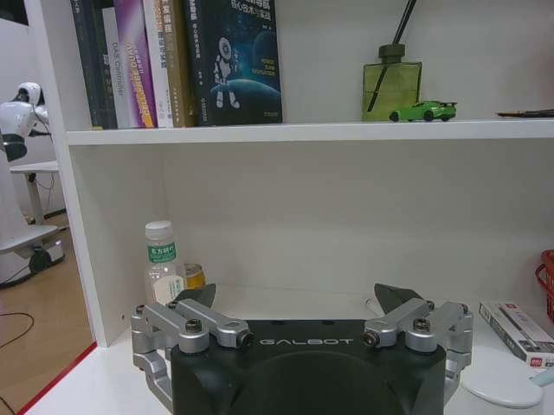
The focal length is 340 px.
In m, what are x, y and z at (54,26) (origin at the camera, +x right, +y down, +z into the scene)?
(-0.292, -0.241, 0.438)

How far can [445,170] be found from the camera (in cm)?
60.0

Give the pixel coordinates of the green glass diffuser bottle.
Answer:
(391, 88)

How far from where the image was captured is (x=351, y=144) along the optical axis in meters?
0.62

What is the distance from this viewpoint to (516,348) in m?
0.50

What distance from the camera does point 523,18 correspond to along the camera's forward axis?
520 mm

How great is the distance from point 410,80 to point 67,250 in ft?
10.42

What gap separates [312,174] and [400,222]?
0.622ft

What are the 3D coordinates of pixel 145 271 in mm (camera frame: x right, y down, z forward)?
(-202, 90, 516)

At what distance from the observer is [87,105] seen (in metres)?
0.50

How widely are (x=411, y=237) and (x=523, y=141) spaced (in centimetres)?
24.1

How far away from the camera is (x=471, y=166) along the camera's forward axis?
0.59m

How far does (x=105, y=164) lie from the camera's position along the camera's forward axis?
534 millimetres

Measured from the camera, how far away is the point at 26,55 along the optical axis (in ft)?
12.38

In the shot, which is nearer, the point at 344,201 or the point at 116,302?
the point at 116,302

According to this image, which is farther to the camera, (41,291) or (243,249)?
(41,291)

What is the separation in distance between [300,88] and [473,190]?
356mm

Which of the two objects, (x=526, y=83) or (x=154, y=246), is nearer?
(x=154, y=246)
